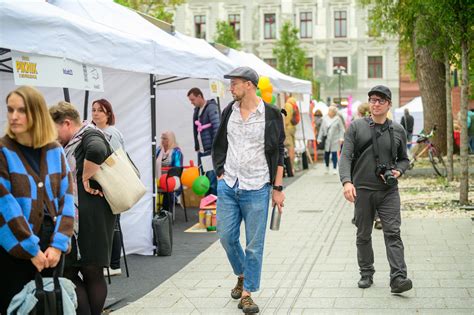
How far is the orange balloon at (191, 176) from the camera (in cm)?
1303.1
